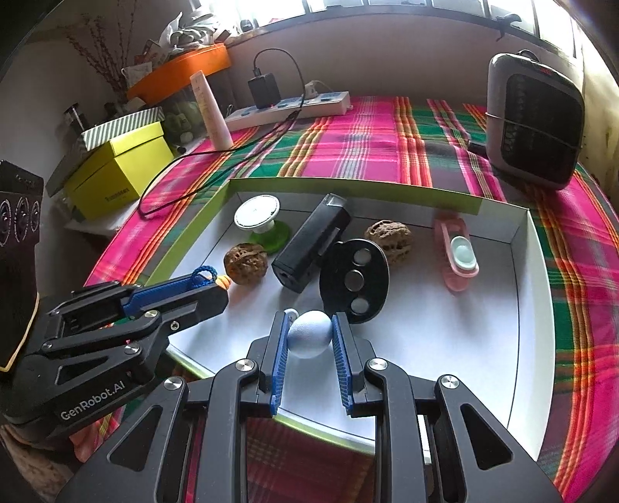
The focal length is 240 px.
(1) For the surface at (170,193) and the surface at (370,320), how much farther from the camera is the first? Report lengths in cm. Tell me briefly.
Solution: Around 17.4cm deeper.
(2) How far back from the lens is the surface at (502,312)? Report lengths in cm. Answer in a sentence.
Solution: The camera is 10.5cm from the surface at (502,312).
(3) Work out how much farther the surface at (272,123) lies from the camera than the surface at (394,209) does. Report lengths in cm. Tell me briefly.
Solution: 22.4cm farther.
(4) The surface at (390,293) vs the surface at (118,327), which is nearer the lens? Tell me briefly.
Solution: Going with the surface at (118,327).
